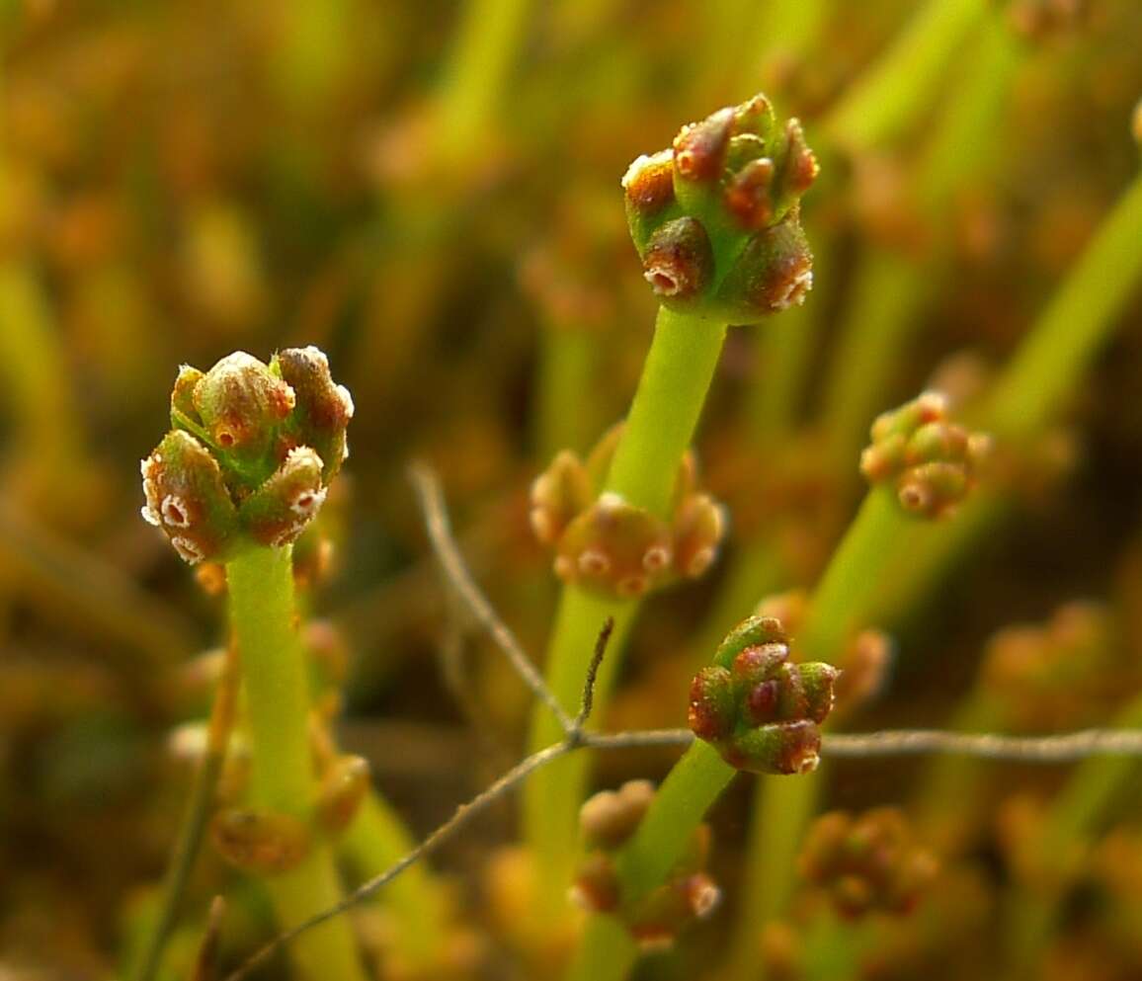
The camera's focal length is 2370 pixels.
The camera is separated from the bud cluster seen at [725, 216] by 1.9 in.
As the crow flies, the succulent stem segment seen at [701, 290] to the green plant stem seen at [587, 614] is 0.5 in.
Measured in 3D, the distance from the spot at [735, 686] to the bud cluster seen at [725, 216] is 0.4 in.
